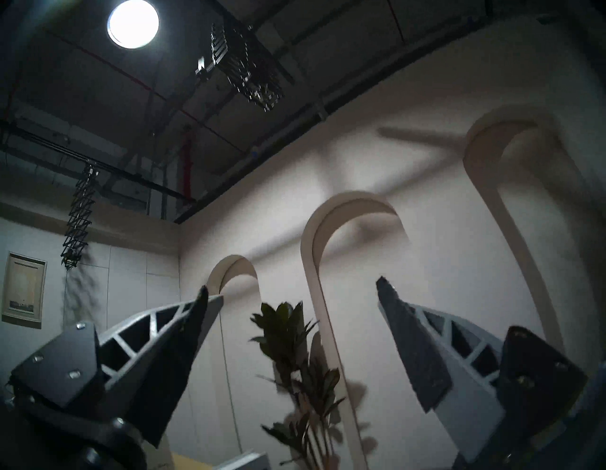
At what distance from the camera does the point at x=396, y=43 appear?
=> I'd say 281.8 cm.
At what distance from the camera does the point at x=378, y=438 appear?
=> I'd say 136.7 cm.
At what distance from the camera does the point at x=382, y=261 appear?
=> I'd say 168.0 cm.
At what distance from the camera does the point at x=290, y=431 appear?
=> I'd say 138.9 cm.
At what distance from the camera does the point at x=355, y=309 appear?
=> I'd say 170.8 cm.
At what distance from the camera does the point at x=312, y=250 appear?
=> I'd say 203.5 cm.
